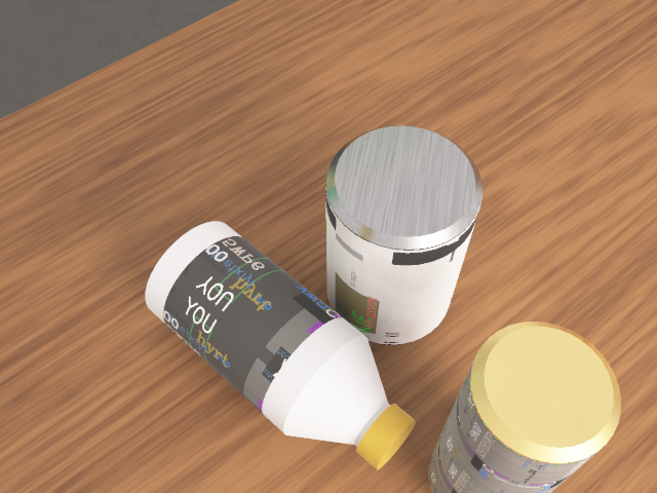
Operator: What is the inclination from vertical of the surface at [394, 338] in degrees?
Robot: 0
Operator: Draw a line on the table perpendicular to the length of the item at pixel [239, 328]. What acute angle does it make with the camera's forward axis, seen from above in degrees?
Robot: 42
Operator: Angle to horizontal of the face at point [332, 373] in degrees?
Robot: 33
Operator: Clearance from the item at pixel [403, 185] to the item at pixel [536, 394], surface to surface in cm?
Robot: 5.5
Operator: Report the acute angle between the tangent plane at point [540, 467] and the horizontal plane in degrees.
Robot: 90
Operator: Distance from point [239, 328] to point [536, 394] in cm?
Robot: 15.1
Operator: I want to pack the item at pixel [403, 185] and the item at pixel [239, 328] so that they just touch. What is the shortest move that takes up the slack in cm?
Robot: 0.9
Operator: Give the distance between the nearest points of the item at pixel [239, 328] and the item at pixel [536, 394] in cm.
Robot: 1.3
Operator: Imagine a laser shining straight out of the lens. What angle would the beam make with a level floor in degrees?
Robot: 57
